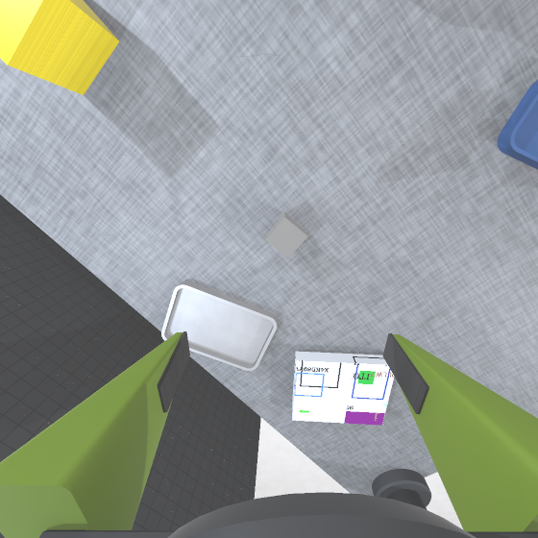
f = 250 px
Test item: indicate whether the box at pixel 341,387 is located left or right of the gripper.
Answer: right
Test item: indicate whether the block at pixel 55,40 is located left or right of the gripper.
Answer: left
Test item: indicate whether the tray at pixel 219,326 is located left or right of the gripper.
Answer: left
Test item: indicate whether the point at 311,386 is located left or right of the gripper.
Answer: right
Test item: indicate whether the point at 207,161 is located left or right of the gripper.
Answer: left
